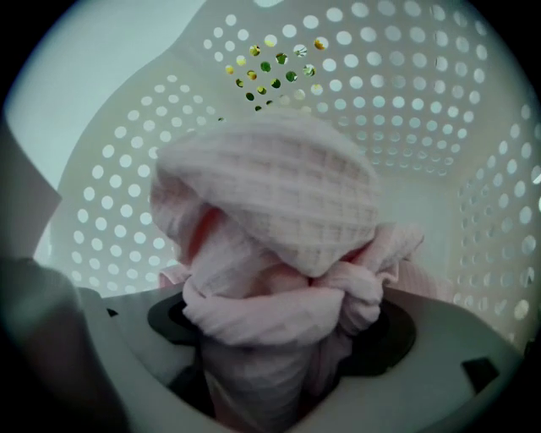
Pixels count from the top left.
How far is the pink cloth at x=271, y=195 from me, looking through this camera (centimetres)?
5.4 centimetres
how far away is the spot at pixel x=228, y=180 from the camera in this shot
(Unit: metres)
0.052 metres
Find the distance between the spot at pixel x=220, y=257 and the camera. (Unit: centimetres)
5.9 centimetres
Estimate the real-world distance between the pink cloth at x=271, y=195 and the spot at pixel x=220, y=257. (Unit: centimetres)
3.9 centimetres
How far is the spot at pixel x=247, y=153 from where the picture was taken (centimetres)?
5.3 centimetres
